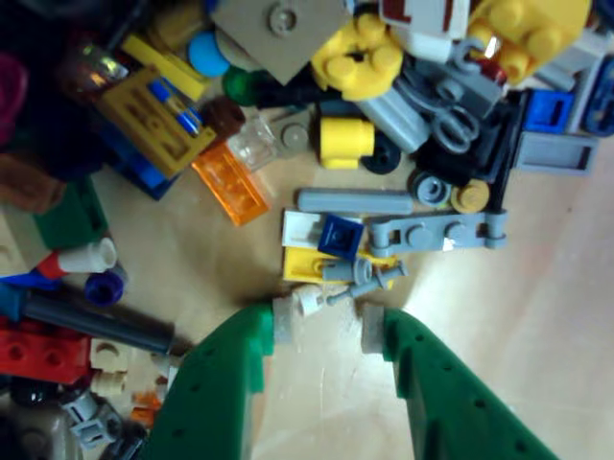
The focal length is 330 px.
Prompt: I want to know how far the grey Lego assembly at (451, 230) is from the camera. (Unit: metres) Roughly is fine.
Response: 0.08 metres

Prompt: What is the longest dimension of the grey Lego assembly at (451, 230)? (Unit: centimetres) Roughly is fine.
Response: 3 centimetres

